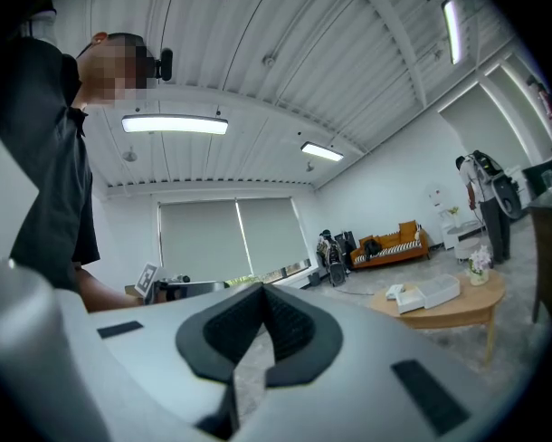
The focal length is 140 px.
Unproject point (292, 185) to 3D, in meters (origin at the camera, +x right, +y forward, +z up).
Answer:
(0.516, 4.072, 1.091)

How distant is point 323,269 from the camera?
3657 mm

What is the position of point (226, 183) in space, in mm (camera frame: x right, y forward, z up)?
(-1129, 2946, 864)

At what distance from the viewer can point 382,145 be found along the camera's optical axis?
2.712 meters

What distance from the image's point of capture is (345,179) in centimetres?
376.0

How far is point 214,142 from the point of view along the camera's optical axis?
6.053 ft

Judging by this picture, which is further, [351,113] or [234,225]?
[234,225]

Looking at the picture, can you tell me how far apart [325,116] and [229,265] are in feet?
11.065

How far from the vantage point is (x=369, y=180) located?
3.174 meters

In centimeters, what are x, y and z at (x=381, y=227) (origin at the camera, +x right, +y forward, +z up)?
(271.3, 304.3, -18.4)

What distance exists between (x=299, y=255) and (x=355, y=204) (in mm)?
2168

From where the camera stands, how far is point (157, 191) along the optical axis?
210.9 cm

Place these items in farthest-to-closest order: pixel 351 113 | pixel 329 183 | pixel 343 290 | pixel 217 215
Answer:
pixel 329 183 → pixel 217 215 → pixel 343 290 → pixel 351 113

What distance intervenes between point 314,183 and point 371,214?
2.105 m

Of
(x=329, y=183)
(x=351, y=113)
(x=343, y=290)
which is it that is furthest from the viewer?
(x=329, y=183)

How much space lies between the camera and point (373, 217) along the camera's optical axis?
126.44 inches

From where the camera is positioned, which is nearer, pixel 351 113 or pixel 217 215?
pixel 351 113

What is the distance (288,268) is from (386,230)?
8.967ft

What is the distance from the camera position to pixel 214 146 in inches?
75.35

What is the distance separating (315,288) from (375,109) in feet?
13.344

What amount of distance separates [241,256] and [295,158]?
8.269 ft

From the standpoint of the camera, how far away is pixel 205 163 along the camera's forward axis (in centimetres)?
221.6

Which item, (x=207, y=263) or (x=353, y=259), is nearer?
(x=207, y=263)
